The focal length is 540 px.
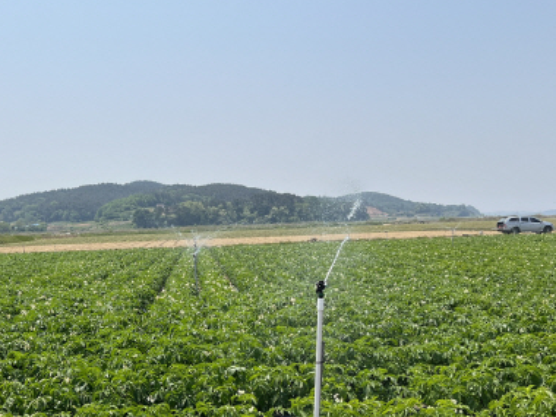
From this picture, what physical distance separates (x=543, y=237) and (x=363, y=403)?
149ft

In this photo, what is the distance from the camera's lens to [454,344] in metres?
9.76

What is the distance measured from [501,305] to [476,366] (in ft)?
19.0

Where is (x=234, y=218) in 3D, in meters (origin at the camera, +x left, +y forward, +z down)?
(3.45, 42.45, 0.89)

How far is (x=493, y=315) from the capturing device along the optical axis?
13.1m

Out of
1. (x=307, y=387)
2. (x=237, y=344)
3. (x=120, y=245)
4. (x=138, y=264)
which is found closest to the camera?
(x=307, y=387)

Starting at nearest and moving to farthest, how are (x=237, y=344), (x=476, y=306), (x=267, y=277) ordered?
(x=237, y=344)
(x=476, y=306)
(x=267, y=277)

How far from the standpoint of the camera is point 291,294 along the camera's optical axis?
1583 centimetres

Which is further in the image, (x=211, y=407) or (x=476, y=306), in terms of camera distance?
(x=476, y=306)

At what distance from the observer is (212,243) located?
192 feet

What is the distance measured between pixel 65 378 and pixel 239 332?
12.5 ft

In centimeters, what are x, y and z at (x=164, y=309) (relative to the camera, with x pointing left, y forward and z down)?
(303, 1408, 271)

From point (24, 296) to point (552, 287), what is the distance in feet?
55.5

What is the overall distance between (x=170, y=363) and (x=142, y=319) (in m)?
4.44

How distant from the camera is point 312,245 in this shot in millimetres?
34433

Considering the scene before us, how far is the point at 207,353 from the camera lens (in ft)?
30.2

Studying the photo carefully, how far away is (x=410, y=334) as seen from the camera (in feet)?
36.9

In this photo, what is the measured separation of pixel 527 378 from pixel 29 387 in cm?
717

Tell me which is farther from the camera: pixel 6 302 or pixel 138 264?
pixel 138 264

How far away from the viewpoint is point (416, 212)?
9.53 meters

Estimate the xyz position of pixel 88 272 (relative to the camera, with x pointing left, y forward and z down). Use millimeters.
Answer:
(9329, 25764, 3188)

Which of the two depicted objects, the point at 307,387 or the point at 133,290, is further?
the point at 133,290

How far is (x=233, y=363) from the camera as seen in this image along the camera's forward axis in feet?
28.4
